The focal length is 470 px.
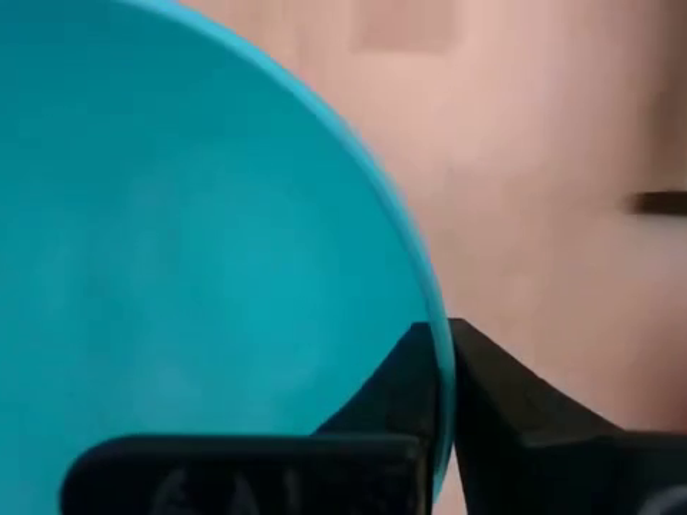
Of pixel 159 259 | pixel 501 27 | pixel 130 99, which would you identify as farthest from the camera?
pixel 501 27

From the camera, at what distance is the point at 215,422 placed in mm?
141

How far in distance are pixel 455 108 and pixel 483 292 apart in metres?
0.093

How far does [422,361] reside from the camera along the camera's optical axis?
8.1 cm

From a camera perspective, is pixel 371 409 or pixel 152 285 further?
pixel 152 285

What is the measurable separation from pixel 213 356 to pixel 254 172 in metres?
0.057

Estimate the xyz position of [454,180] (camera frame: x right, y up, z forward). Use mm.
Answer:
(56, 38, 226)

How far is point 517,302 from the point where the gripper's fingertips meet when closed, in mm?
143

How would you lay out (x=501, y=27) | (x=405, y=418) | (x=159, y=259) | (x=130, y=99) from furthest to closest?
(x=501, y=27), (x=159, y=259), (x=130, y=99), (x=405, y=418)

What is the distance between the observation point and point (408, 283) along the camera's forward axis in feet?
0.367

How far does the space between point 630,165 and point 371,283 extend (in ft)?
0.591

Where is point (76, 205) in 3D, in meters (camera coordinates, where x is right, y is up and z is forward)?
(-0.073, 0.014, 0.134)

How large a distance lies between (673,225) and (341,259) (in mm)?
201

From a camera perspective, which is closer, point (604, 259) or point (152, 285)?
point (152, 285)

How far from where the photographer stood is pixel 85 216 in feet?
0.445

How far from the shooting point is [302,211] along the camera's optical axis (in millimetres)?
123

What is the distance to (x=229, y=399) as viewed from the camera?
0.141 meters

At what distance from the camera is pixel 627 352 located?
0.233m

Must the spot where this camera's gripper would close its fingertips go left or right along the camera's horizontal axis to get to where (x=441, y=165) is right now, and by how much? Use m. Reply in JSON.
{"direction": "right", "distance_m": 0.028}

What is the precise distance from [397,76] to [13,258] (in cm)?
16.9

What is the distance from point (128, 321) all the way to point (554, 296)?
195mm

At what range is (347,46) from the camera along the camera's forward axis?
221 mm

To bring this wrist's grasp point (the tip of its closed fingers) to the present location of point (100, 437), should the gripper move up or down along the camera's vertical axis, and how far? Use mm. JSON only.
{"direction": "down", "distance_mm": 33}

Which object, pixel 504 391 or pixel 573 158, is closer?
pixel 504 391

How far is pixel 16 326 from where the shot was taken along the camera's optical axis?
0.139 metres

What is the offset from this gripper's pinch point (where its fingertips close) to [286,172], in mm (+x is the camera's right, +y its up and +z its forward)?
(-35, 41, 12)

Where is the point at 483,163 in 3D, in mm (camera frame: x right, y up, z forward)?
(70, 47, 225)
